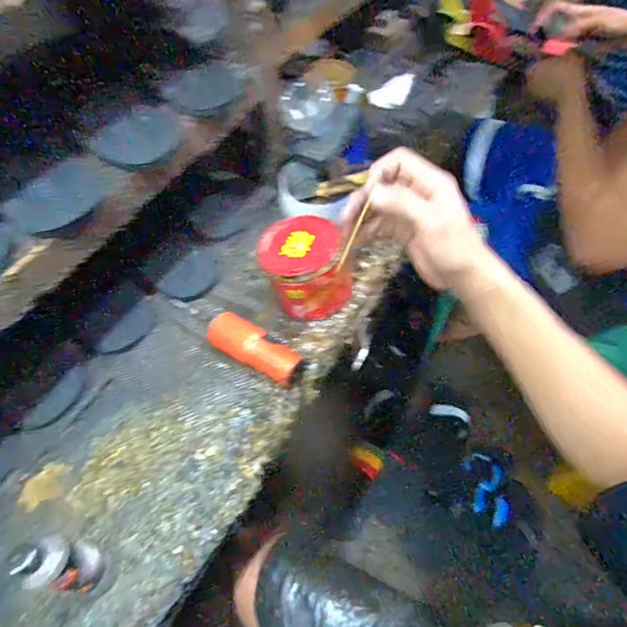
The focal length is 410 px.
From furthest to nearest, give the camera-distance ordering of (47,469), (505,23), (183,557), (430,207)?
(505,23)
(47,469)
(183,557)
(430,207)

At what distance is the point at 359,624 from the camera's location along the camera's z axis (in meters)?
0.459

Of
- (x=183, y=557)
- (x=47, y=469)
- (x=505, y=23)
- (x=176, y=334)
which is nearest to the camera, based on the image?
(x=183, y=557)

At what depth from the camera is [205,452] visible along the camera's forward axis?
465 millimetres

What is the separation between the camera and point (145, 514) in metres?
0.438

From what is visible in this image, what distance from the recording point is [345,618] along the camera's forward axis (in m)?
0.463

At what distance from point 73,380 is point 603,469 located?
58.6 cm

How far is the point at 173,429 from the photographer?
19.07 inches

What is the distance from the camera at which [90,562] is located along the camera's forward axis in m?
0.370

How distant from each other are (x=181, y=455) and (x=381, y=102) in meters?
0.791

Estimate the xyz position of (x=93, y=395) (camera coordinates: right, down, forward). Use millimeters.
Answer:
(-281, 104, 524)

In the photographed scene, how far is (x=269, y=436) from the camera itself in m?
0.465

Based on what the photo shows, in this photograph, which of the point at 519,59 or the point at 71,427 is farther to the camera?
the point at 519,59

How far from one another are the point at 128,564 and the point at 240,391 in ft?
0.671

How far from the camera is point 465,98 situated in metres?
0.930

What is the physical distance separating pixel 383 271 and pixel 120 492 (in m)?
0.420

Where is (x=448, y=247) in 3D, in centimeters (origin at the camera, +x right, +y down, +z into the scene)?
(11.6, -5.6, 35.2)

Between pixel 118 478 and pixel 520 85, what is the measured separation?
0.996 m

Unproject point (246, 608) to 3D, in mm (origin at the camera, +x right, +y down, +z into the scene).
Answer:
(-80, 349, 486)

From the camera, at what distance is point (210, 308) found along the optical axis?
0.575 meters

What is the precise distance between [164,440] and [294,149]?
0.448m

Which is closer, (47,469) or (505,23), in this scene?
(47,469)

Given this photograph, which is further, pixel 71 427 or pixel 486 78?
pixel 486 78
